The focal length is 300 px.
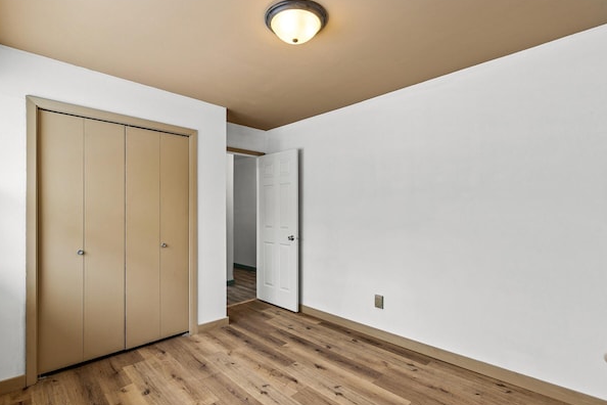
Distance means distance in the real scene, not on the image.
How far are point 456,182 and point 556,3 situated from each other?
1.30 meters

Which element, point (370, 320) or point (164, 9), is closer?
point (164, 9)

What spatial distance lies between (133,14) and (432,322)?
127 inches

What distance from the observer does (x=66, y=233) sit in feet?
7.91

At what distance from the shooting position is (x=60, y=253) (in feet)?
7.80

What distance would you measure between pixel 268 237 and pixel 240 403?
2.39 meters

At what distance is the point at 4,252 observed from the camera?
2.12 meters

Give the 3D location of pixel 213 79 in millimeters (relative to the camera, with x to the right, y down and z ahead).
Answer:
(-804, -1092, 2672)

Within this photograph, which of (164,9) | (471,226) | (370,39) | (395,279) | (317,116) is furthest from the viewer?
(317,116)

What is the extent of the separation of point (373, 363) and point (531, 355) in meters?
1.15

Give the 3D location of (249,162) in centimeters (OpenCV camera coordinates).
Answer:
(-120, -90, 672)

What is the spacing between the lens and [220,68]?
2.46 meters

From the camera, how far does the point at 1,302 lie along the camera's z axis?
82.9 inches

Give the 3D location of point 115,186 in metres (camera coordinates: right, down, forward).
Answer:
(-1.68, -0.14, 2.68)

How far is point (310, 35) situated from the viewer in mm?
1850

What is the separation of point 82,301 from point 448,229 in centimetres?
316

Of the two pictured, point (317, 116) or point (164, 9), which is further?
point (317, 116)

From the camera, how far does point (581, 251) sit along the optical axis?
2.07 metres

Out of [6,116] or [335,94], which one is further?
[335,94]

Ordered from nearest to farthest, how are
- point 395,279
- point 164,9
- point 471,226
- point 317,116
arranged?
point 164,9
point 471,226
point 395,279
point 317,116

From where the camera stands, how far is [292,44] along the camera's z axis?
208 centimetres

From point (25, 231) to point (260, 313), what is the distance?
252cm

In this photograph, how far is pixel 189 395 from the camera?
6.97 ft
